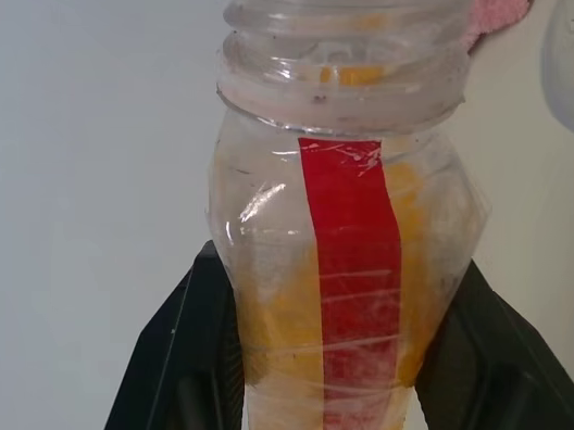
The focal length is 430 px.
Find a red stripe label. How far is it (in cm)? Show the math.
Pixel: (357, 231)
Opposite edges: (321, 302), (399, 297)
Size in the image = sqrt((399 - 321)**2 + (302 - 297)**2) = 78 px
Real size ~ 1.1 cm
Distance = focal length * real size / size in the image = 430 * 1.1 / 78 = 6.1 cm
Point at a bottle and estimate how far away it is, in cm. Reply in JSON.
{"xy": [347, 210], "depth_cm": 6.2}
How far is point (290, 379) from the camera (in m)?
0.070
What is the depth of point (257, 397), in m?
0.075
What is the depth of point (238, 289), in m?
0.067
